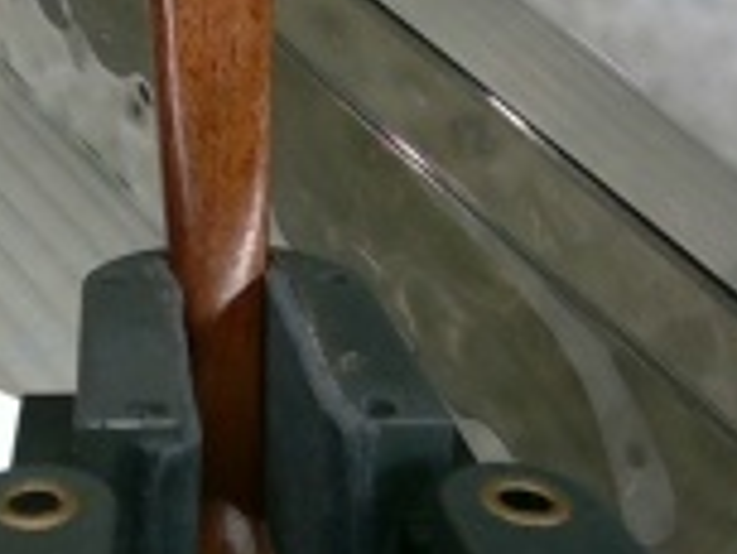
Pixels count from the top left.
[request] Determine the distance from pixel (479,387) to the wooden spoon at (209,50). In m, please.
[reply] 0.149
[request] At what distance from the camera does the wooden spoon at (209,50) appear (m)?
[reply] 0.087
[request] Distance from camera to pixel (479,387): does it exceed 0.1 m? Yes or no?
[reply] yes
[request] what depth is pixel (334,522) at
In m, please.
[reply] 0.076
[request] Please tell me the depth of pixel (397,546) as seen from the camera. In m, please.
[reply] 0.077
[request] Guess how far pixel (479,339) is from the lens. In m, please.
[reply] 0.218
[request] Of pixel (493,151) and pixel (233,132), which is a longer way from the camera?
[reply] pixel (493,151)
